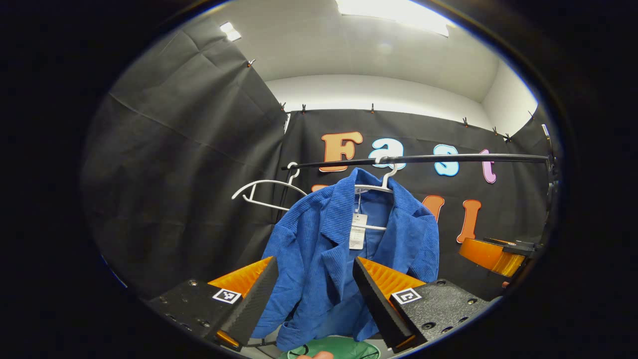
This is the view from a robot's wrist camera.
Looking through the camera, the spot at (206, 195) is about 54.7cm away.
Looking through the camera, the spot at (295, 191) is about 101.7cm away.
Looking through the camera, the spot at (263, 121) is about 90.9cm away.
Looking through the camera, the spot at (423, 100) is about 153.2cm away.
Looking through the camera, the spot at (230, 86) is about 56.8cm away.
